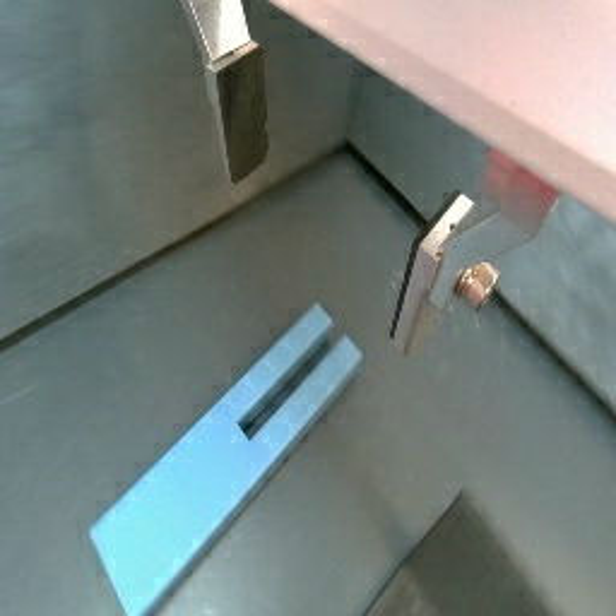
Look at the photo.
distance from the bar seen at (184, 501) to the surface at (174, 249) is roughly 14.1cm
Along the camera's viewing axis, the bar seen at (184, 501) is 17.9cm out.
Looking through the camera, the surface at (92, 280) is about 24.0cm away.
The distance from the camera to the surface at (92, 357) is 22.7cm.
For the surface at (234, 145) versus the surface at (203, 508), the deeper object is the surface at (203, 508).
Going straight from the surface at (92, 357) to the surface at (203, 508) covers 10.6cm.
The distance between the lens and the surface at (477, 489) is 20.7cm.
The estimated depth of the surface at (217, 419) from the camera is 19.9cm.
